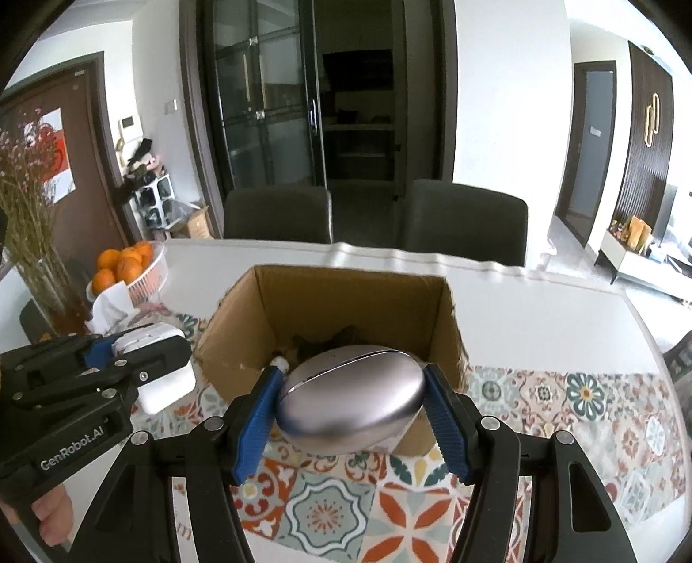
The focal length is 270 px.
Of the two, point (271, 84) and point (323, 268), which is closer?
point (323, 268)

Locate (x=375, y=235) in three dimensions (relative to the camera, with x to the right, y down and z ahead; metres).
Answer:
(0.242, -0.373, 2.202)

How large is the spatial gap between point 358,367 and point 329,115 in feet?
11.447

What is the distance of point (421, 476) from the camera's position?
244 mm

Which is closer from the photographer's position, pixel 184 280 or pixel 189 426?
pixel 189 426

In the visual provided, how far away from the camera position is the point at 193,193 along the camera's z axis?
5.529 feet

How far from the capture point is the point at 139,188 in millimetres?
1449

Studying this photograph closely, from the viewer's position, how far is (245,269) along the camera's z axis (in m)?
0.610

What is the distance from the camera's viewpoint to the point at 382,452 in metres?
0.264

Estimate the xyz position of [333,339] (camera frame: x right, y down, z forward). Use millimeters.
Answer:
(-17, 78, 365)

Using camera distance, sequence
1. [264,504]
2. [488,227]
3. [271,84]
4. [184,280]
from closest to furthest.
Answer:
[264,504] < [184,280] < [488,227] < [271,84]

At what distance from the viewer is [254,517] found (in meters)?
0.208

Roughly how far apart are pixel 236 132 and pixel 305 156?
51.2 cm

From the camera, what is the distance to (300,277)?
324mm

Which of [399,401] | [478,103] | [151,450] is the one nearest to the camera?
[151,450]

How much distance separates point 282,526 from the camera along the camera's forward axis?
202mm

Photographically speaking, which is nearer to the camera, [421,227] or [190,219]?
[421,227]

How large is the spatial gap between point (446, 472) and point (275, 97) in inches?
68.94

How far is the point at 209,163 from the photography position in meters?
1.578

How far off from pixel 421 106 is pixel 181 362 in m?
1.592

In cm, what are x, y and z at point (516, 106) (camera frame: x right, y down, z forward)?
(80.2, -85.9, 91.3)

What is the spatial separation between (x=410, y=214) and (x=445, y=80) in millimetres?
826

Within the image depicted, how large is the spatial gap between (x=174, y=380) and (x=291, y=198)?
65.0 centimetres
